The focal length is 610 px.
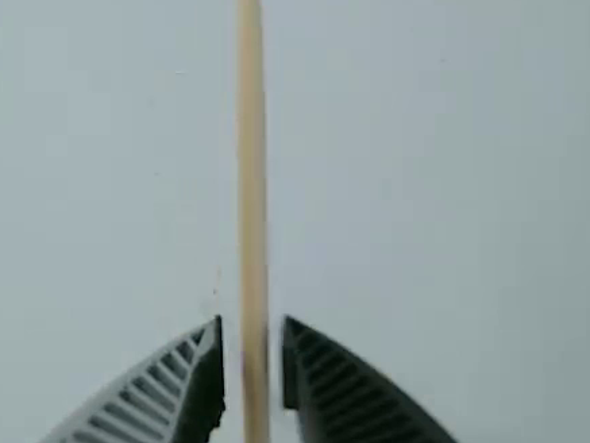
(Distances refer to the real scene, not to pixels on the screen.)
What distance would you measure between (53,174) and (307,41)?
14.6 cm

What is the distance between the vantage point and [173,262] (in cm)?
33.7

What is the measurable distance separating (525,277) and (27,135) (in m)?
0.293

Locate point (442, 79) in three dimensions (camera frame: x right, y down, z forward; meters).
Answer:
(0.078, -0.075, 0.326)

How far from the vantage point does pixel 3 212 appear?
0.309 m

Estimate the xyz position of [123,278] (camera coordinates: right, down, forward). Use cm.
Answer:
(-9.4, 3.1, 33.3)

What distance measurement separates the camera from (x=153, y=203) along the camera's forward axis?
326mm

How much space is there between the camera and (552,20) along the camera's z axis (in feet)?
1.073

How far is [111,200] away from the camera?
0.319m

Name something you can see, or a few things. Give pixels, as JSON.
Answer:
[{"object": "upright chopstick", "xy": [250, 168]}]

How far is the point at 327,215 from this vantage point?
350mm

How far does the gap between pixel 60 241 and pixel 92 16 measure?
11.5 cm

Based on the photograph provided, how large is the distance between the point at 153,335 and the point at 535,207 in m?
0.231

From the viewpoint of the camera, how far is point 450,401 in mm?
396

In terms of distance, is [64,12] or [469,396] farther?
[469,396]

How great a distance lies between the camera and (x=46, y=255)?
1.048 feet
